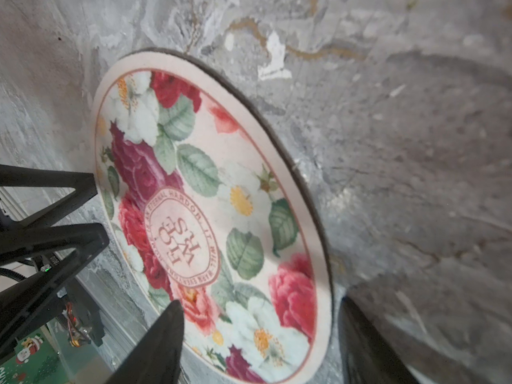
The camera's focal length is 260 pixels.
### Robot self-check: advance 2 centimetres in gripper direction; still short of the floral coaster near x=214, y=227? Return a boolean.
True

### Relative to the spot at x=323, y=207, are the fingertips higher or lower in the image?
Lower.

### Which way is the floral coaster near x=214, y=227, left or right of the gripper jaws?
Left.

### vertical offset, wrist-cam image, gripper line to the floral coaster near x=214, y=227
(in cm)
Up 0.8 centimetres.

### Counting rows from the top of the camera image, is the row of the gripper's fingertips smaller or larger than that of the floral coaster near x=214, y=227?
Larger.

